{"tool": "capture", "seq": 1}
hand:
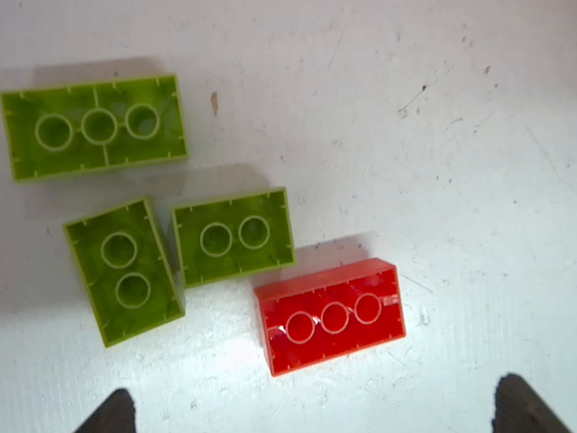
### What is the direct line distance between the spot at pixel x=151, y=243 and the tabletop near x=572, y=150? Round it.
23 cm

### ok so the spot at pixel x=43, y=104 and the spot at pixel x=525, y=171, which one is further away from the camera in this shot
the spot at pixel x=525, y=171

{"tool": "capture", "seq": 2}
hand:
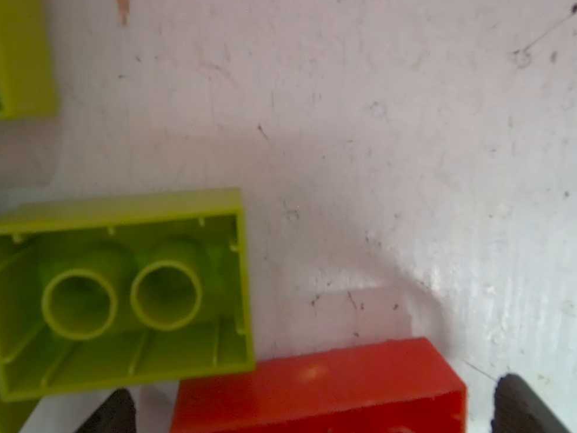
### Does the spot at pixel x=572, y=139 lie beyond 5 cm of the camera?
yep

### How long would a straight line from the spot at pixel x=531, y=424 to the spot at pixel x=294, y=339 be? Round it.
5 cm

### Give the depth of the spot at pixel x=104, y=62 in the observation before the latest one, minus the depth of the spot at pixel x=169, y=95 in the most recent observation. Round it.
8 cm

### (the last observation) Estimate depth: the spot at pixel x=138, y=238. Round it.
8 cm

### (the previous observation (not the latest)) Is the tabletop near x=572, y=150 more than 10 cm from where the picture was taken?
yep

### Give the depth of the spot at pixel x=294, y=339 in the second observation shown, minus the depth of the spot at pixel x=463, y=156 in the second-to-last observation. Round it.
-10 cm

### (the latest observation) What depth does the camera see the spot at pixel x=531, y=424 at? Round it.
8 cm

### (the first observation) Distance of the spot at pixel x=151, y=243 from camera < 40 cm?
yep

